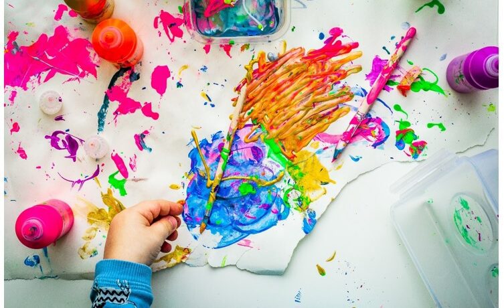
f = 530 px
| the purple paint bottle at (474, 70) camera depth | 61.5 centimetres |
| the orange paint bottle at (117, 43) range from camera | 62.4 centimetres |
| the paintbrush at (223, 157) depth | 64.9 centimetres |
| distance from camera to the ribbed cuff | 55.5 centimetres |
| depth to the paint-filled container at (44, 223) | 61.3 centimetres |
